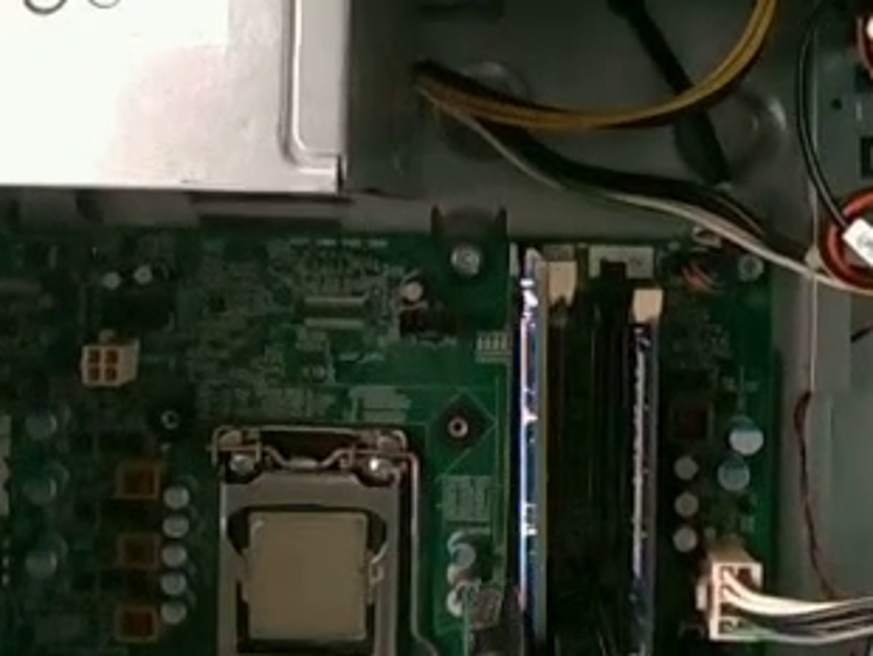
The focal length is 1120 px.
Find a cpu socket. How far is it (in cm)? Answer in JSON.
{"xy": [311, 496], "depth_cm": 28.4}
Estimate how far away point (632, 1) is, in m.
0.298
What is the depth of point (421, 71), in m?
0.275
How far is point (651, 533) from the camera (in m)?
0.269
